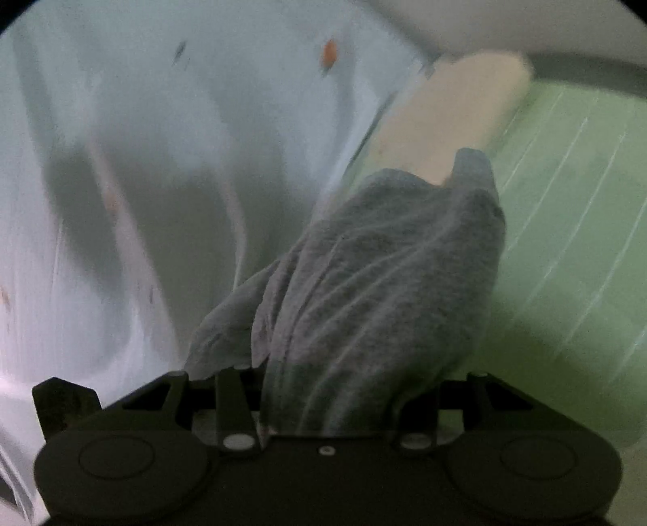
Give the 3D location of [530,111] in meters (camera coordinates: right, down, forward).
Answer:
(0.224, -0.194, 0.242)

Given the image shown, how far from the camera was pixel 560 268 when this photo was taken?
180mm

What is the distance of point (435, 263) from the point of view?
0.278 ft

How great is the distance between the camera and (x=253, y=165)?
0.535 meters

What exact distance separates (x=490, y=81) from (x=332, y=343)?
349 millimetres

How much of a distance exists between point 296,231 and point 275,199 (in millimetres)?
81

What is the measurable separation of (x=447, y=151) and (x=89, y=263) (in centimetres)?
68.0

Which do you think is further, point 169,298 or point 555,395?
point 169,298

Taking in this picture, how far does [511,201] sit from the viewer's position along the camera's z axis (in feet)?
0.782

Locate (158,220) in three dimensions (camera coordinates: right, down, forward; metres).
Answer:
(-0.317, -0.118, 0.484)

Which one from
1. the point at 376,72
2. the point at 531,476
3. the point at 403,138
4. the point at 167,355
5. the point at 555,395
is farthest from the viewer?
the point at 167,355

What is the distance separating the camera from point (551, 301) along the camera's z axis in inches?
7.01

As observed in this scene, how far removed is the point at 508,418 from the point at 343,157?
0.572m

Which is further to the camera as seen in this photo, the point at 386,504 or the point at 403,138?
the point at 403,138

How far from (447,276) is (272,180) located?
0.539 meters

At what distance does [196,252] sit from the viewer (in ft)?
1.793

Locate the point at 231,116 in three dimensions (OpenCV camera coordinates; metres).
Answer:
(-0.184, -0.310, 0.475)

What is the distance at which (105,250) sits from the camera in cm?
49.0

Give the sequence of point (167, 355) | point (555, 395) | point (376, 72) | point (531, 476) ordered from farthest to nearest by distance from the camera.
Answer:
point (167, 355)
point (376, 72)
point (555, 395)
point (531, 476)

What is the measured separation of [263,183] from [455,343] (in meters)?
0.552

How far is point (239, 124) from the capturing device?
487 mm

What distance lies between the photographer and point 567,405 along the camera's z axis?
0.454 ft
